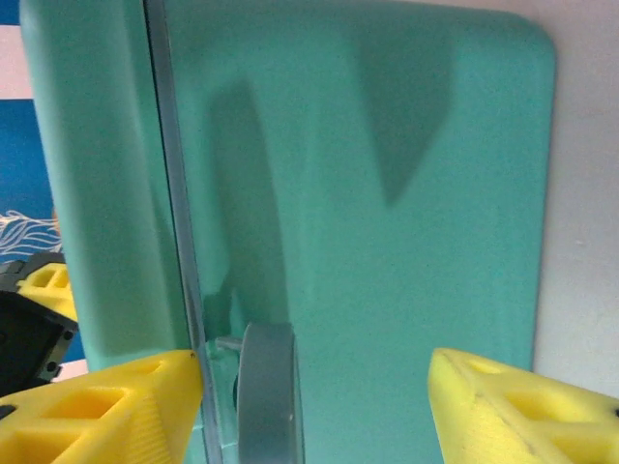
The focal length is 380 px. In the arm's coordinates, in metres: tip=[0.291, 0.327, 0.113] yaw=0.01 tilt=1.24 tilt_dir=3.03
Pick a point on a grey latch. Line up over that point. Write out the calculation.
Grey latch: pixel (266, 387)
Where the gripper would land: (599, 300)
Gap right in the image ≈ 0.014 m, ignoring height (the point only appears left of the landing spot because of the viewpoint)
Gap up in the image ≈ 0.012 m, ignoring height (the point only appears below the landing spot because of the viewpoint)
Image right, in the arm's axes = (cos(yaw), sin(yaw)) = (cos(0.01), sin(0.01)) = (1.000, 0.010)
Image up, in the arm's axes = (-sin(yaw), cos(yaw)) = (-0.010, 1.000)
Move = gap right × image right + gap up × image up = 0.014 × (1.000, 0.010) + 0.012 × (-0.010, 1.000) = (0.014, 0.012) m
Goal = tip + move = (0.291, 0.327) + (0.014, 0.012) = (0.305, 0.339) m
Distance to move = √(0.014² + 0.012²) = 0.018 m
Lined up before the move (within 0.02 m)? 0.018 < 0.02, so yes
